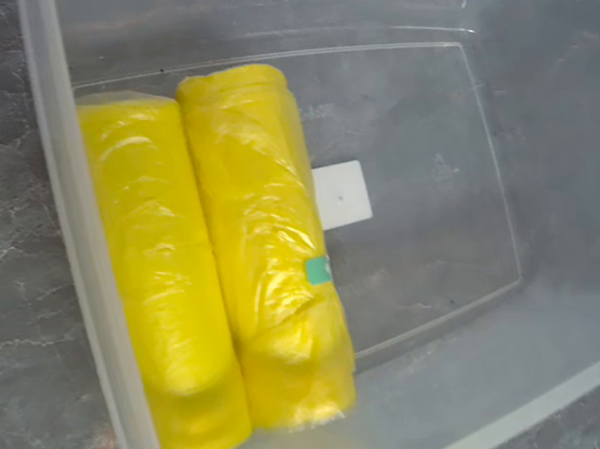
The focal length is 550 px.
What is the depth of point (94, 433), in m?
0.230
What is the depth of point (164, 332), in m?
0.195
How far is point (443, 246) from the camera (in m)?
0.323
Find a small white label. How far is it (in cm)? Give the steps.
Position in the image: (340, 192)
Opposite edges: (334, 164), (348, 224)
Size in the image = √((348 - 334)² + (224 - 164)²) = 62 px
True size ≈ 3.1 cm
Depth = focal length × true size / size in the image = 550 × 3.1 / 62 = 27.5 cm
